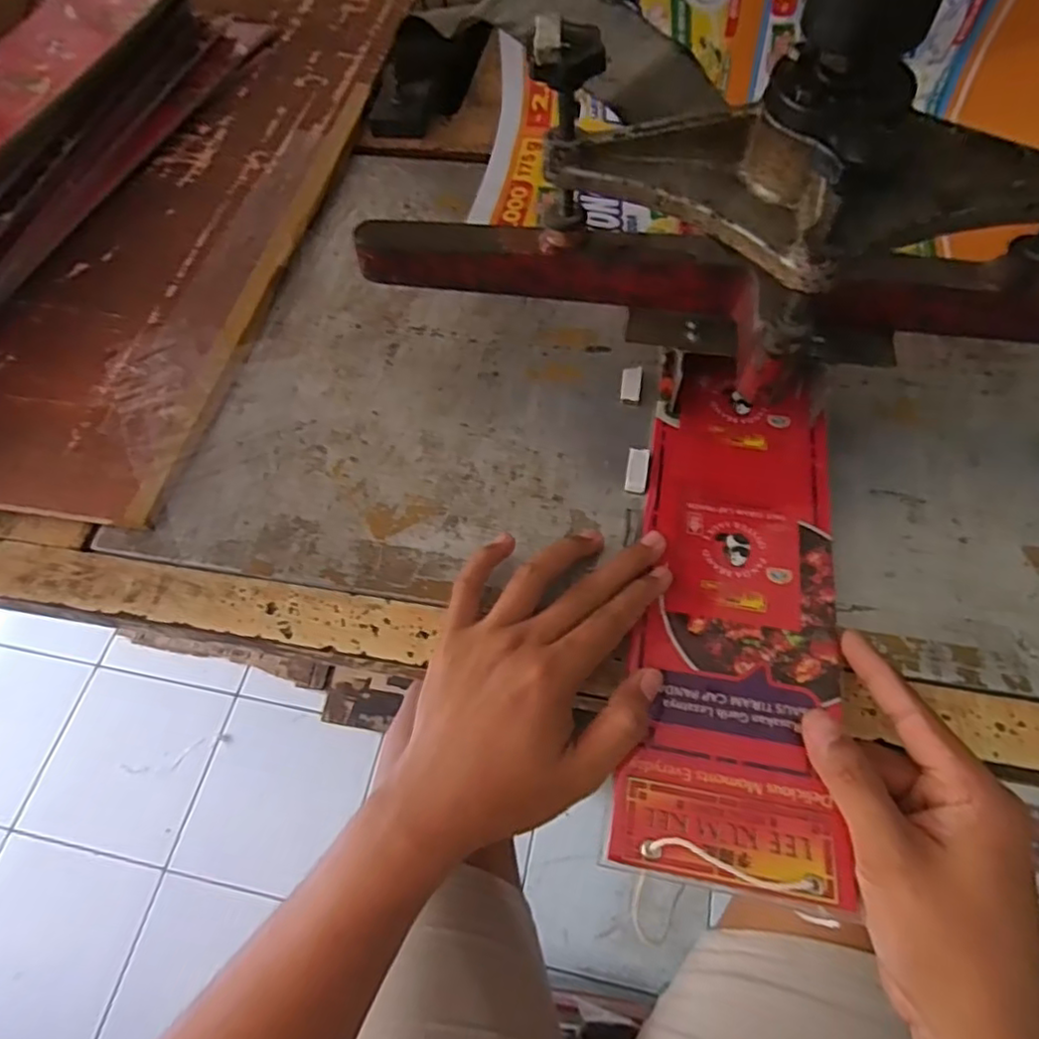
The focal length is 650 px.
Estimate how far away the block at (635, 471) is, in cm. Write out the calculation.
Endpoints: (640, 448), (634, 494)
Real size ~ 2.8 cm
Apparent size = sqrt((640 - 634)**2 + (494 - 448)**2) = 46 px
Depth = focal length * real size / apparent size = 650 * 2.8 / 46 = 39.6 cm
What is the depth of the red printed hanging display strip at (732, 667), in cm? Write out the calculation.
Endpoints: (789, 397), (739, 890)
Real size ~ 27.0 cm
Apparent size = sqrt((789 - 739)**2 + (890 - 397)**2) = 496 px
Depth = focal length * real size / apparent size = 650 * 27.0 / 496 = 35.4 cm
